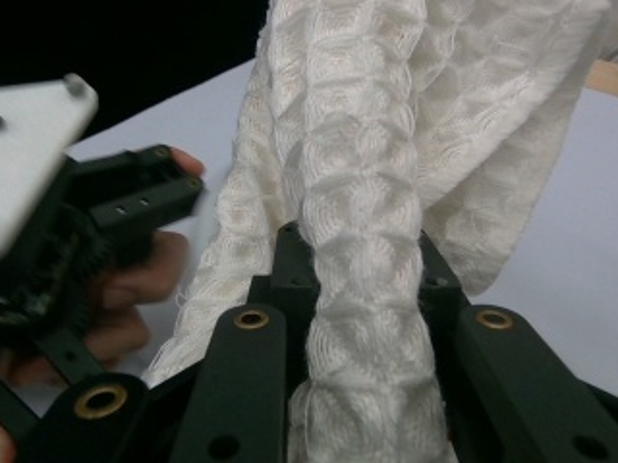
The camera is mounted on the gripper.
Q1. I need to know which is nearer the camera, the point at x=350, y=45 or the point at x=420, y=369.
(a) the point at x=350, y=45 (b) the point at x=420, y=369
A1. (b) the point at x=420, y=369

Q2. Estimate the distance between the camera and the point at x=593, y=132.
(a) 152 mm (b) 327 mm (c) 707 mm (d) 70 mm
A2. (b) 327 mm

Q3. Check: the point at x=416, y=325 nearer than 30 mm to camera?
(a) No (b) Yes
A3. (a) No

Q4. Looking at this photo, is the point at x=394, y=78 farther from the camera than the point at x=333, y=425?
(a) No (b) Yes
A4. (b) Yes

